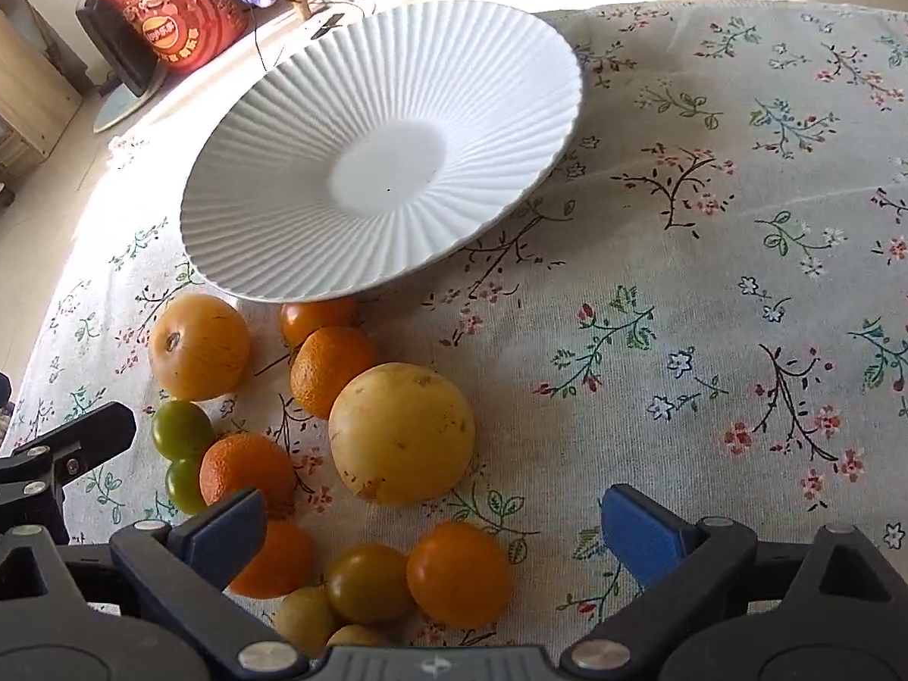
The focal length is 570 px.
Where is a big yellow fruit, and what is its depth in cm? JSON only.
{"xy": [402, 429], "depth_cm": 17.7}
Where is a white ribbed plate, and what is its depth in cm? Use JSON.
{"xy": [377, 151], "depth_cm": 28.6}
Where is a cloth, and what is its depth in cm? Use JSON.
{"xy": [764, 302], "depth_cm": 18.5}
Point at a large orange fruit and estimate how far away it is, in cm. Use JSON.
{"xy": [200, 343], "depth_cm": 23.0}
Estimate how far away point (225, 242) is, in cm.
25.4
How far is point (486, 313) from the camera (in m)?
0.220
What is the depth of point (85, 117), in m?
1.386
